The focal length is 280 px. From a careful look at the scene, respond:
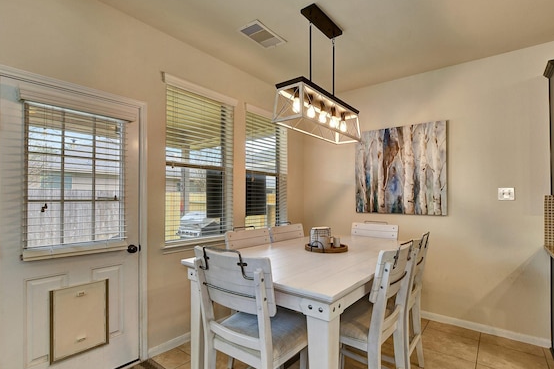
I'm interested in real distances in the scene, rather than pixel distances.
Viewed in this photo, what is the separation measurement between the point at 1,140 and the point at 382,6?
2.67 meters

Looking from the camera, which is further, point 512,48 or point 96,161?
point 512,48

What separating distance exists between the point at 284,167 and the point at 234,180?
3.18 feet

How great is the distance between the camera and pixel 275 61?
3.03 meters

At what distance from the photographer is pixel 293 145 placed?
4.00 metres

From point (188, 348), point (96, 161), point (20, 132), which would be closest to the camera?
point (20, 132)

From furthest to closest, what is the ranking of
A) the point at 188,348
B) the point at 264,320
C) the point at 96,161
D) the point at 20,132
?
the point at 188,348, the point at 96,161, the point at 20,132, the point at 264,320

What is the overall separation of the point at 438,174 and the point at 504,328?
5.21ft

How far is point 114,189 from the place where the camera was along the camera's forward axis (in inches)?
85.9

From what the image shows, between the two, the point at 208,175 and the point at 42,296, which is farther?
the point at 208,175

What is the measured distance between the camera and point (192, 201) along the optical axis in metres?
2.73

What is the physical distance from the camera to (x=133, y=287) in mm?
2259

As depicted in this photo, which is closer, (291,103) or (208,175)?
(291,103)

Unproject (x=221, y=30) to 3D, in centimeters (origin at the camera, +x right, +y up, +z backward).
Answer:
(-47, 131, -246)

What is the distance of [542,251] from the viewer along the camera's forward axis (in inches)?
99.6

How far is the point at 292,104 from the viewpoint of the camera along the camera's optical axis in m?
2.05

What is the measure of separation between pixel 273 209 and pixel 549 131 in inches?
113

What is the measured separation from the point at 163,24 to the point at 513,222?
3.61 m

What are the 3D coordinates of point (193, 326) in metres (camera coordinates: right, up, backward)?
(-0.51, -0.87, -1.73)

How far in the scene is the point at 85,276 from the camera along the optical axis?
2.01 m

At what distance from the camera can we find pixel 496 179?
9.04ft

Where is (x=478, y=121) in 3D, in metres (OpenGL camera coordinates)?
(2.04, 0.64, -2.87)

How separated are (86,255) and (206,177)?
1.21 meters
